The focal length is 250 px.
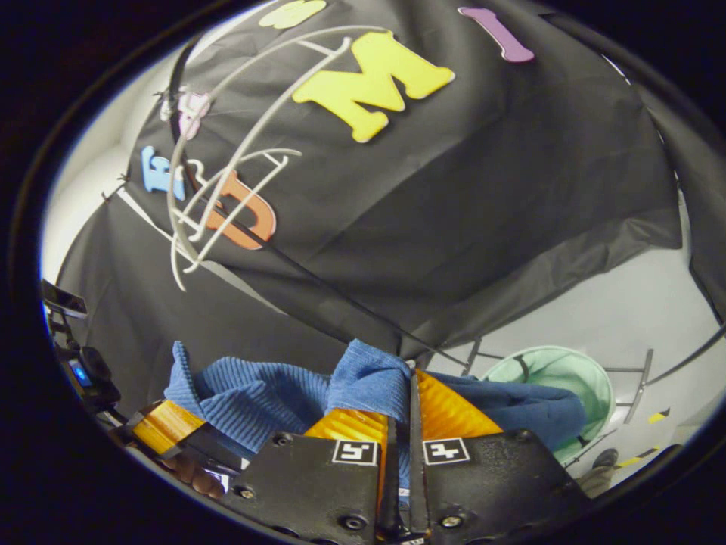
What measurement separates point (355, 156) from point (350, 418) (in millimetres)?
665

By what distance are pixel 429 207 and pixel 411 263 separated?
0.831 ft

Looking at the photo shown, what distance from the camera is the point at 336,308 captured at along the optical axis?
3.567 ft

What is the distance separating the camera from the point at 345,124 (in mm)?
526

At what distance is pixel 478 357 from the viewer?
1.021 meters

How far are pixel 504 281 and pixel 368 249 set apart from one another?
649 millimetres

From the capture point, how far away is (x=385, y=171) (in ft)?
2.023

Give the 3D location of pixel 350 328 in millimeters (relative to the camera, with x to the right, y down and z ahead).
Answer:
(-67, 316, 1177)

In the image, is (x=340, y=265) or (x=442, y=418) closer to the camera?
(x=442, y=418)

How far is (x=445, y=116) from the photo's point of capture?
0.474m

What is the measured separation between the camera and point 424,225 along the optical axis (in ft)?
2.424

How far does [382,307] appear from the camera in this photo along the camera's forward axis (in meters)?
1.057

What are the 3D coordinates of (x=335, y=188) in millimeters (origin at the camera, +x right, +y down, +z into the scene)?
(-87, -277, 674)

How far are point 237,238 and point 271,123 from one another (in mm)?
503

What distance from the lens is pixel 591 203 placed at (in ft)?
1.908

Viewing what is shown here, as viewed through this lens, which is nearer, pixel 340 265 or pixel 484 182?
pixel 484 182

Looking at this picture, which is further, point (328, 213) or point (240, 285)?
point (240, 285)
